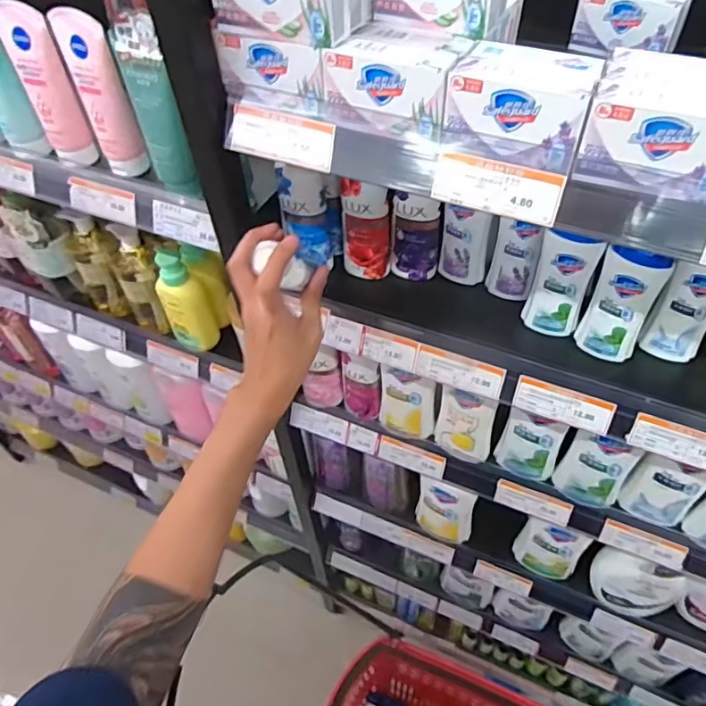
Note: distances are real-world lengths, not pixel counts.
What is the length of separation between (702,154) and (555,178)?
3.67 inches

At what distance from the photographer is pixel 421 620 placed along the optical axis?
4.791ft

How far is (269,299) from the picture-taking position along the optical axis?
0.434 m

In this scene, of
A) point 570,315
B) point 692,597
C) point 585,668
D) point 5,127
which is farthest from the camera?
point 585,668

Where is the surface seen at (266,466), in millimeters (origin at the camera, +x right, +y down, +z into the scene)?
(-168, 219, 1108)

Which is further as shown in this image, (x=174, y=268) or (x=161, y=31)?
(x=174, y=268)

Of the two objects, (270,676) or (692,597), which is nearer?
(692,597)

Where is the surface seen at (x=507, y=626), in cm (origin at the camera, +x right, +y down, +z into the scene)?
(33.3, 57.1, 117.1)

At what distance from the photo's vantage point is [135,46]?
474mm

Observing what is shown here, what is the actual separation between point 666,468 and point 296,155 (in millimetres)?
518

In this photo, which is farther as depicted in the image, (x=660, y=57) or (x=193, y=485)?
(x=193, y=485)

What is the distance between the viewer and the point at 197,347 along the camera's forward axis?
81.9 cm

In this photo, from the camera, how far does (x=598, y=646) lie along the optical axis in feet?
3.548

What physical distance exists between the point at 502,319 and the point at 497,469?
0.222 meters

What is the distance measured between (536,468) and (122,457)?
1.162 metres

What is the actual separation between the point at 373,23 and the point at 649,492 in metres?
0.596

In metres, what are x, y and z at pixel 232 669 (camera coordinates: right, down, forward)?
(-0.323, 0.863, 1.612)

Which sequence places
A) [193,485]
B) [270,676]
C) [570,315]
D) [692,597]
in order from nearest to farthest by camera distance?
[193,485]
[570,315]
[692,597]
[270,676]

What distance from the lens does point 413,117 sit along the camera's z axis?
1.243ft

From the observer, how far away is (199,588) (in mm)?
465

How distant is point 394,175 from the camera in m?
0.537

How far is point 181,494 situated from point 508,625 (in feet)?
3.128

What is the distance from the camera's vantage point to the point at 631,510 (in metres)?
0.656
